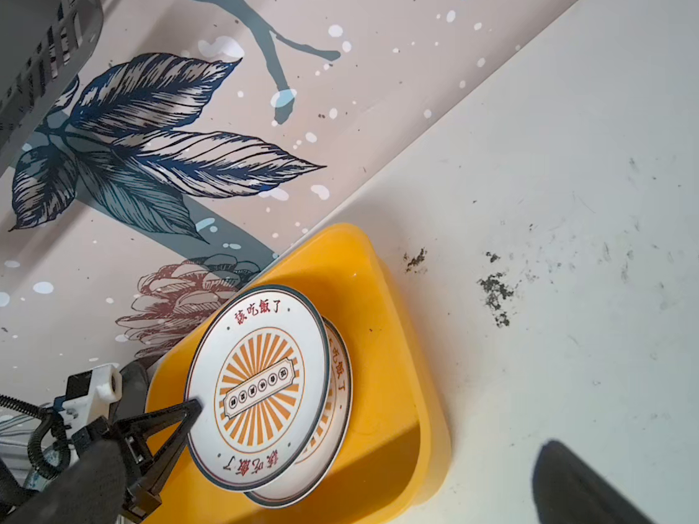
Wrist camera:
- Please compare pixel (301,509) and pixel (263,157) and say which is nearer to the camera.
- pixel (301,509)
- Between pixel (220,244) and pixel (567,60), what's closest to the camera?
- pixel (567,60)
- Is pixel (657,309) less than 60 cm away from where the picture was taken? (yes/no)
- yes
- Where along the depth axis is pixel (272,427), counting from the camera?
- 41.2 cm
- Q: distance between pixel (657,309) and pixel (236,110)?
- 41.4 cm
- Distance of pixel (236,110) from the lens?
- 44.9 cm
